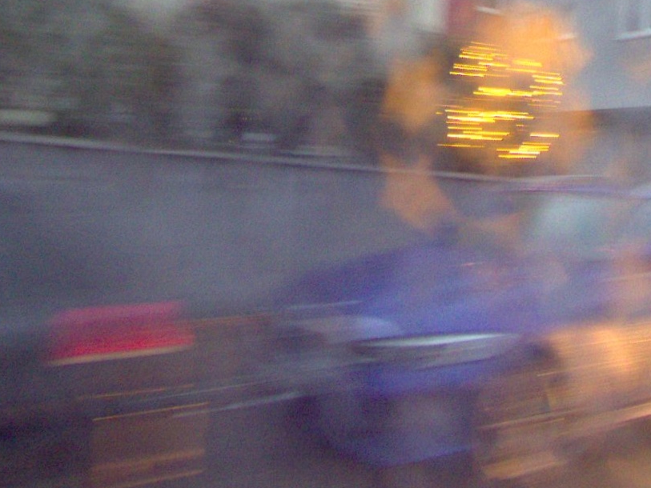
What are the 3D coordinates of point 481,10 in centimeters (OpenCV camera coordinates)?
(465, -669, 2304)

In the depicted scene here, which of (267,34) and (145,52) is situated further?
(267,34)

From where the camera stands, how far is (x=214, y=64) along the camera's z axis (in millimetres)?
6530

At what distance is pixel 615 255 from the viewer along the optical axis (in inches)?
172

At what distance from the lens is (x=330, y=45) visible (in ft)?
23.1

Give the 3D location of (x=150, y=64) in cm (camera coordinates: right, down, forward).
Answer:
(-147, -145, 647)

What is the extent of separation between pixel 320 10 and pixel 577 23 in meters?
15.8

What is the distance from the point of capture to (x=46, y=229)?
109 inches

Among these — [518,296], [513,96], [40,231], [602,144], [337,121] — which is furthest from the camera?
[602,144]

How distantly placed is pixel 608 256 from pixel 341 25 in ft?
12.4

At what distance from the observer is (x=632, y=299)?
430 centimetres

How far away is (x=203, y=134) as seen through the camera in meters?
6.97

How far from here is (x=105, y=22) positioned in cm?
591

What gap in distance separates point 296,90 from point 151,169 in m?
1.47

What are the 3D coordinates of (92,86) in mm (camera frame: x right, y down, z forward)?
(-1795, -1172, 5952)

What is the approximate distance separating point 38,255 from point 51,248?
0.09 meters

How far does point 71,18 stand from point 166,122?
128 centimetres

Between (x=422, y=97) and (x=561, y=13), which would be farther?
(x=561, y=13)

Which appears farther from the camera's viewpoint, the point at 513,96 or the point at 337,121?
the point at 513,96

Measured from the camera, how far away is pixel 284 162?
7.05 metres

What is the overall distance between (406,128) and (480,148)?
1.05m

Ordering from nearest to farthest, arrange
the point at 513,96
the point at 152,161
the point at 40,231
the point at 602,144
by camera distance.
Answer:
the point at 40,231 < the point at 152,161 < the point at 513,96 < the point at 602,144

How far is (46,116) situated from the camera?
5942mm
